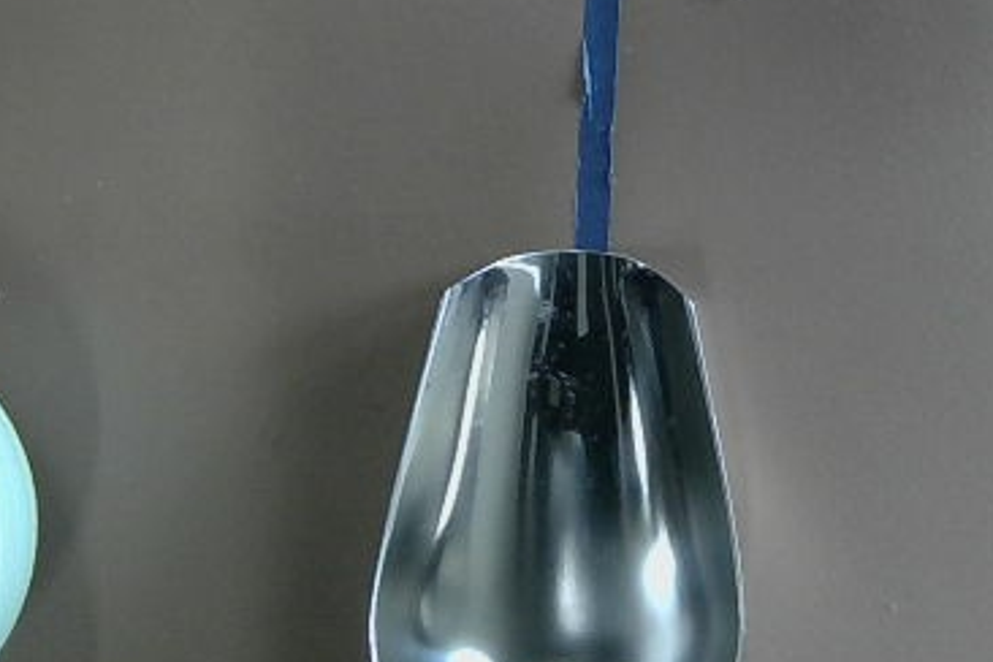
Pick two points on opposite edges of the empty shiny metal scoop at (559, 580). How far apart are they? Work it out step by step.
Physical size ≈ 9.6 cm
Edges: (375, 580), (736, 580)
Size in the image = 736 − 375 = 361 px
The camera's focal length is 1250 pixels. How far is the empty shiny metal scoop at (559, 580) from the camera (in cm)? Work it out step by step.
Distance from the camera = focal length × physical size / size in the image = 1250 × 9.6 / 361 = 33.2 cm
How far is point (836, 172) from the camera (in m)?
0.353
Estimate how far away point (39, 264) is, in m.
0.387
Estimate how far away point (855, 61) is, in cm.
35.3
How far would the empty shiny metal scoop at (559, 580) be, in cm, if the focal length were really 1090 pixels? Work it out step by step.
Distance from the camera = focal length × physical size / size in the image = 1090 × 9.6 / 361 = 29.0 cm
